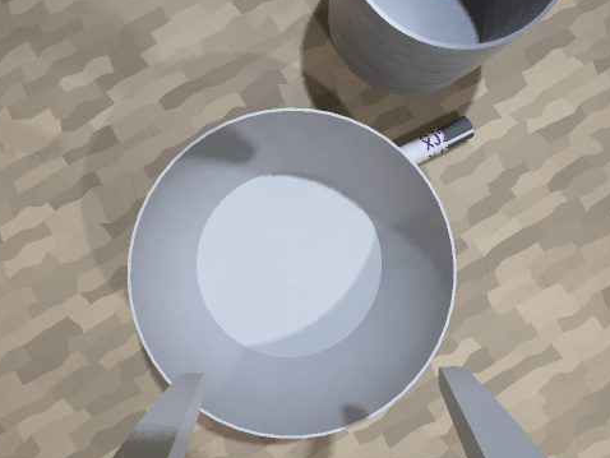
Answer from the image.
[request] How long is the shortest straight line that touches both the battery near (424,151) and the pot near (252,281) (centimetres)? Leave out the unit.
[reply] 2.5
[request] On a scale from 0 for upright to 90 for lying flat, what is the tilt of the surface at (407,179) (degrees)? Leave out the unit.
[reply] 10
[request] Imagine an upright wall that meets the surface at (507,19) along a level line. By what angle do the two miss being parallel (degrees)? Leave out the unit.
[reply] 3
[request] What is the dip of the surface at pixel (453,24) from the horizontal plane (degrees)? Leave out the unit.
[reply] 0
